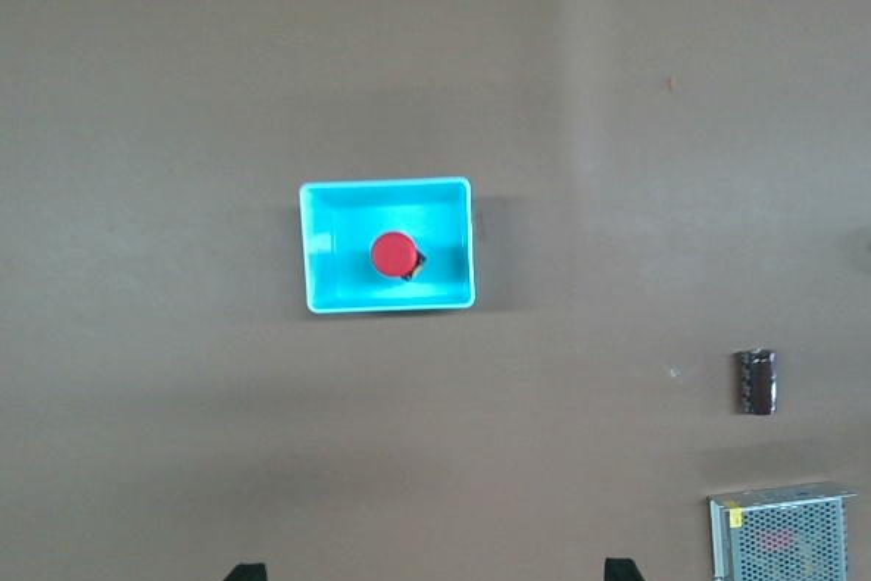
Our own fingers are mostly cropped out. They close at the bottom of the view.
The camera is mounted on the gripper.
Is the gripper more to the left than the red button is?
no
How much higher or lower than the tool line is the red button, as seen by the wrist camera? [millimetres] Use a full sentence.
To line the gripper up with the red button in its own frame, it must move 122 millimetres up.
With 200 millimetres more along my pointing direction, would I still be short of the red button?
yes
